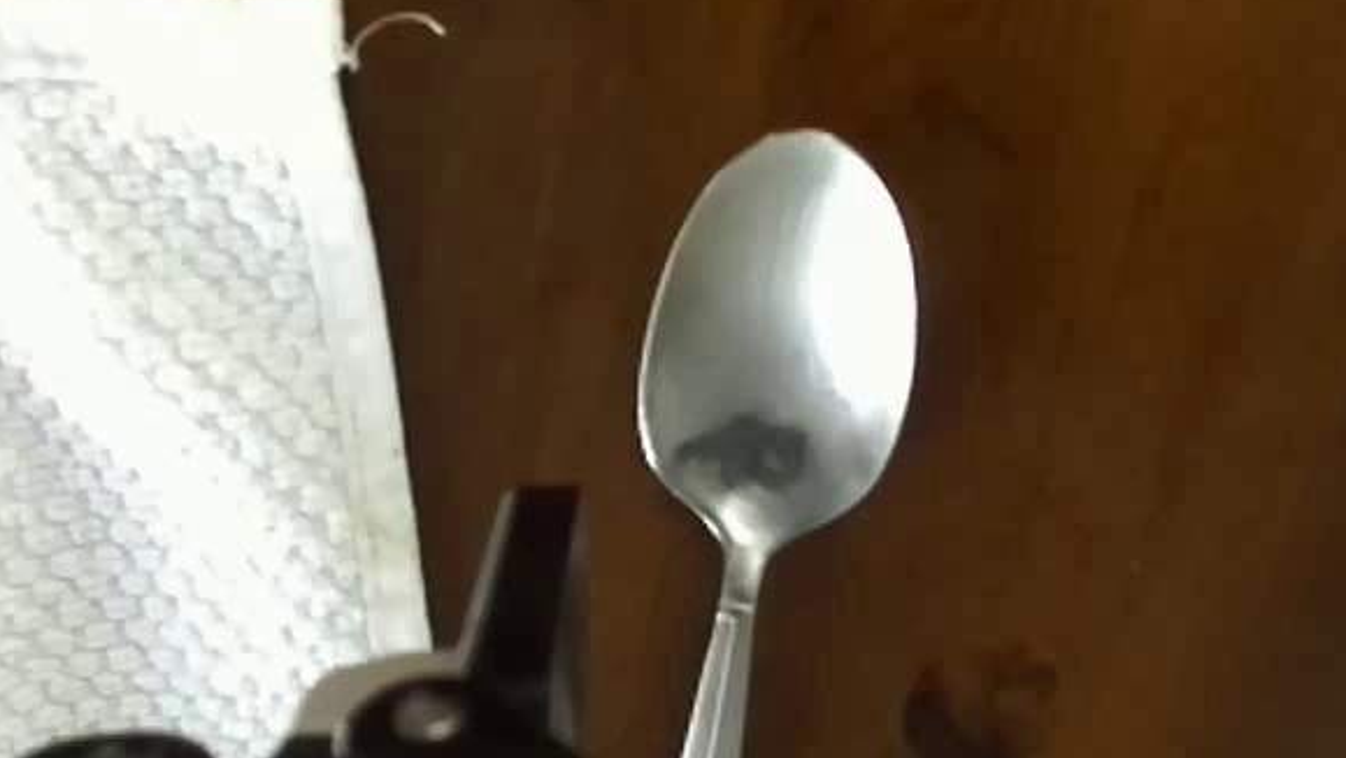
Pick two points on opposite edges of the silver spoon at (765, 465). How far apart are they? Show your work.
True size ~ 3.1 cm
Opposite edges: (639, 440), (871, 486)
Size in pixels = sqrt((871 - 639)**2 + (486 - 440)**2) = 237 px
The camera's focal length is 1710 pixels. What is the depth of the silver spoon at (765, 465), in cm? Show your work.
Distance = focal length * true size / size in pixels = 1710 * 3.1 / 237 = 22.4 cm
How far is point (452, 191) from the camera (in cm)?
22.0
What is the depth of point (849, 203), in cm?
20.9
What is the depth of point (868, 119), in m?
0.218
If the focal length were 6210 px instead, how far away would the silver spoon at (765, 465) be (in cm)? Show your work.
Distance = focal length * true size / size in pixels = 6210 * 3.1 / 237 = 81.2 cm
